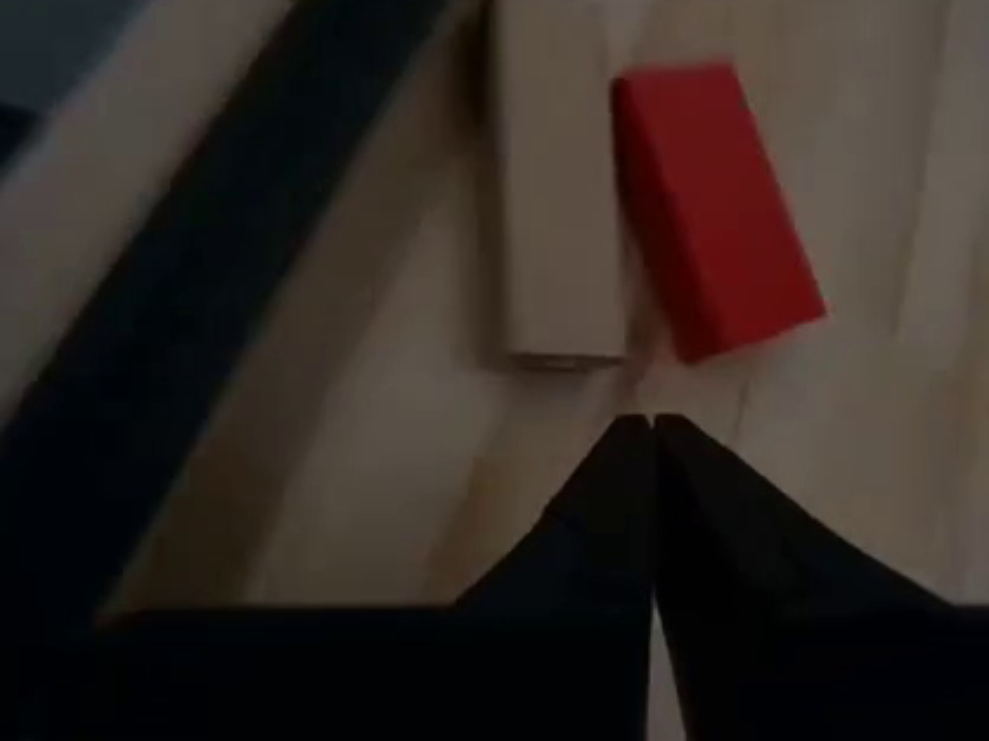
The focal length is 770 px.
<question>What distance is the red block from the camera at?</question>
<answer>I'd estimate 0.157 m.</answer>
<question>Is the red block's width bigger than 0.06 m? (Y/N)</question>
<answer>N.</answer>
<question>What's the physical length of the red block?</question>
<answer>Looks like 0.060 m.</answer>
